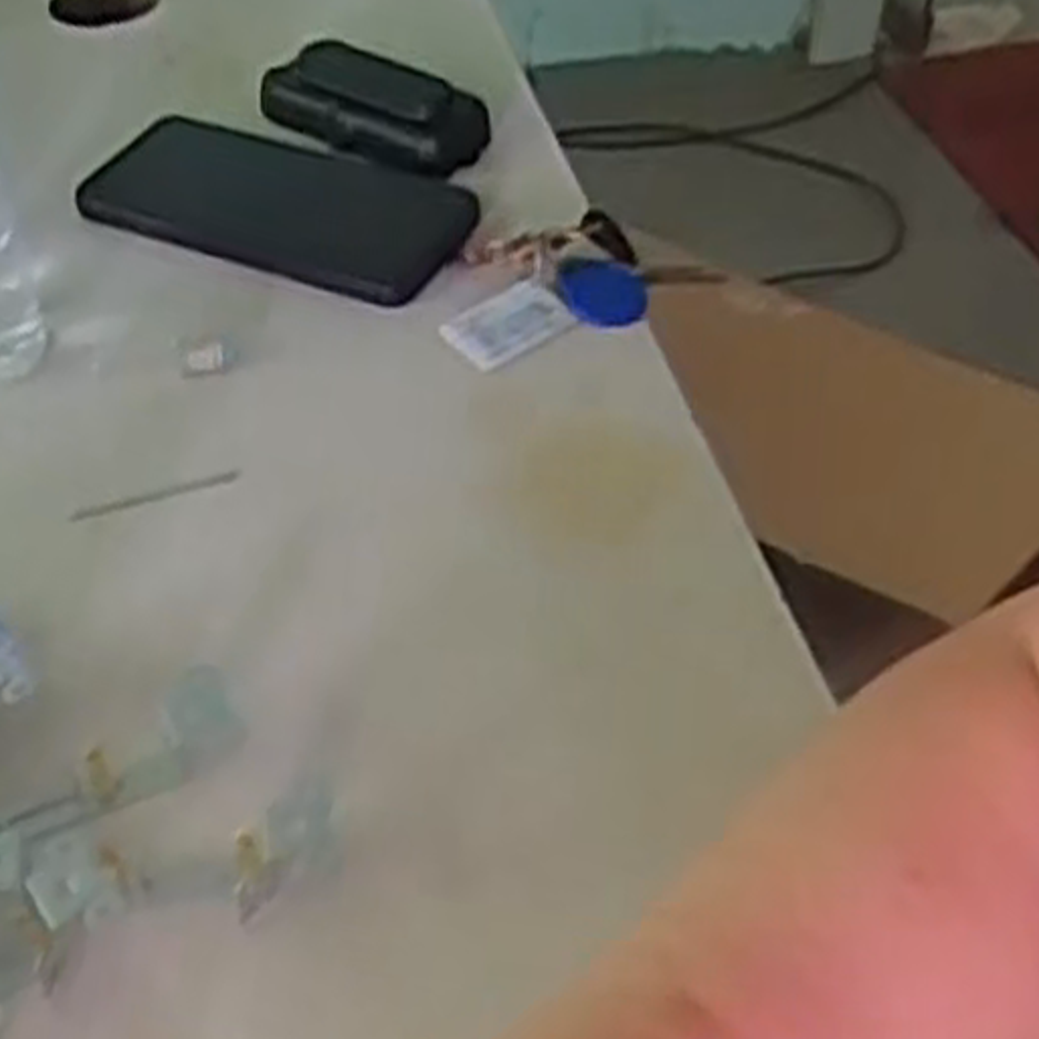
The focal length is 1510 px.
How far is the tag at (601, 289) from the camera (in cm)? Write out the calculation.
Edge pixels: (554, 289), (648, 289)
Actual size ~ 3.7 cm
Size in pixels = 648 - 554 = 94 px
Distance from the camera = focal length * actual size / size in pixels = 1510 * 3.7 / 94 = 59.4 cm
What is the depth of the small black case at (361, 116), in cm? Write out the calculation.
Edge pixels: (267, 70), (486, 147)
Actual size ~ 10.4 cm
Size in pixels = sqrt((486 - 267)**2 + (147 - 70)**2) = 232 px
Distance from the camera = focal length * actual size / size in pixels = 1510 * 10.4 / 232 = 67.7 cm
